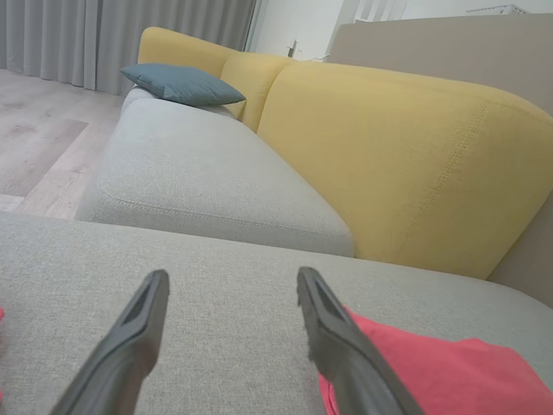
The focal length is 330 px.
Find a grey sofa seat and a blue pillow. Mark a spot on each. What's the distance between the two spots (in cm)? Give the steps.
Grey sofa seat: at (205, 169), depth ≈ 68.9 cm
Blue pillow: at (180, 83), depth ≈ 150.4 cm
Gap across the image ≈ 63.3 cm
Depth gap = 150.4 - 68.9 = 81.5 cm
Total distance = √(gap across the image² + depth gap²) = √(63.3² + 81.5²) = 103.2 cm
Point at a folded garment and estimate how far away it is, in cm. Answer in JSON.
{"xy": [471, 397], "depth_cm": 21.2}
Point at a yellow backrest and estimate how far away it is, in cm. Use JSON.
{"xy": [403, 142], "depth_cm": 66.4}
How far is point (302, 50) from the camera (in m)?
1.958
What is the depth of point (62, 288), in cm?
27.0
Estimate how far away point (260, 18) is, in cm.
284.5
